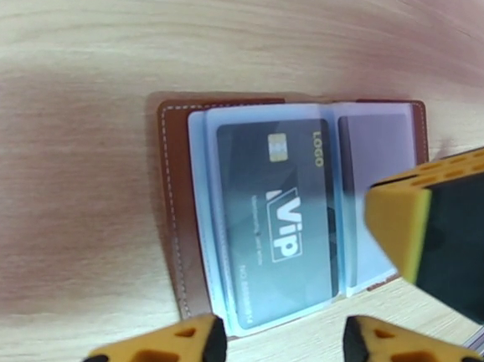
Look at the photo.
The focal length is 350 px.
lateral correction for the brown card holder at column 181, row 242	Left
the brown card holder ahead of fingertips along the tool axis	1.8 inches
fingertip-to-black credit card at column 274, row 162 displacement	Left 0.1 inches, up 0.6 inches, forward 2.7 inches
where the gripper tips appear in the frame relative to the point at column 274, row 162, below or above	Below
